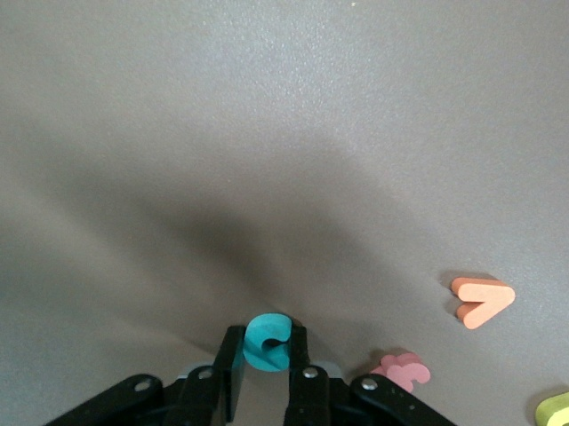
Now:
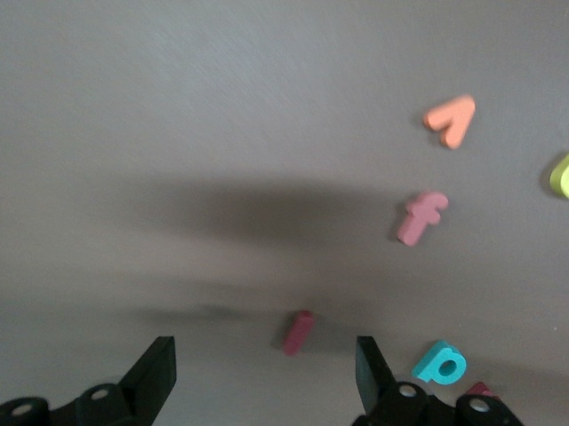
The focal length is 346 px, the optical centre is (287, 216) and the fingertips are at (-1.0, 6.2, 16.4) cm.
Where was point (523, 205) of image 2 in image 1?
[497, 418]
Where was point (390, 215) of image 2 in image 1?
[363, 355]
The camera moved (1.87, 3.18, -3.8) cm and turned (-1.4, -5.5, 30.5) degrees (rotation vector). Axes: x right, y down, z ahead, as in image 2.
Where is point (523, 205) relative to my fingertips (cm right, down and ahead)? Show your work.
In image 1: (497, 418)
Lens distortion: small
Without the rotation = (497, 418) rotated by (1.4, 5.5, -30.5) degrees = (621, 271)
Parallax in x = 621 − 523 = 98 px
Pixels from centre = 621 − 287 = 334 px
Depth = (focal length × move right − pixels from centre × move ahead) / parallax = (346 × 1.87 − 334 × (-3.8)) / 98 = (647.02 − (-1269.2)) / 98 = 1916.22 / 98 = 19.6 cm
Right of the camera ≈ 13.5 cm
Down from the camera ≈ -0.7 cm
Offset = (right, down, depth) − fingertips = (13.5, -0.7, 19.6) − (-1.0, 6.2, 16.4) = (14.5, -6.9, 3.2) cm
Is that point where the fingertips would close? no
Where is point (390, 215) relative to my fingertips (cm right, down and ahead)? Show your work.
In image 1: (363, 355)
Lens distortion: small
Without the rotation = (363, 355) rotated by (1.4, 5.5, -30.5) degrees = (457, 282)
Parallax in x = 457 − 390 = 67 px
Pixels from centre = 457 − 287 = 170 px
Depth = (focal length × move right − pixels from centre × move ahead) / parallax = (346 × 1.87 − 170 × (-3.8)) / 67 = (647.02 − (-646)) / 67 = 1293.02 / 67 = 19.3 cm
Right of the camera = (x − centre x) × depth / focal length = (390 − 287) × 19.3 / 346 = 5.7 cm
Down from the camera = (y − centre y) × depth / focal length = (215 − 216) × 19.3 / 346 = -0.1 cm
Offset = (right, down, depth) − fingertips = (5.7, -0.1, 19.3) − (-1.0, 6.2, 16.4) = (6.7, -6.3, 2.9) cm
Is that point where the fingertips would close? no
